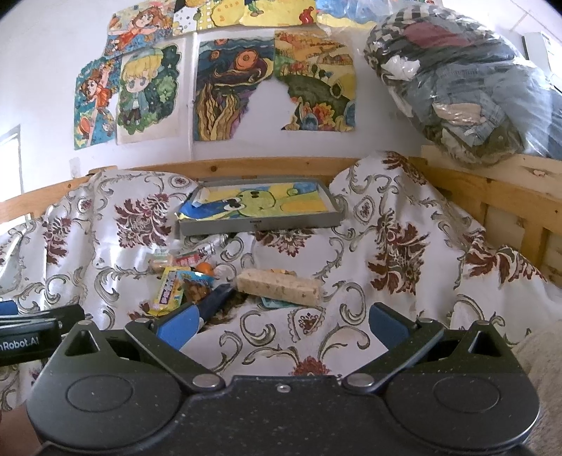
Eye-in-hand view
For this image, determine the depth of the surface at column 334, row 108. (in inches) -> 30.4 inches.
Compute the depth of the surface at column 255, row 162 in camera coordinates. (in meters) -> 0.767 meters.
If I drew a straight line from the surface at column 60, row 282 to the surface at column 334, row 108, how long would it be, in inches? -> 34.5 inches.
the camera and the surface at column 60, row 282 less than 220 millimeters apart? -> No.
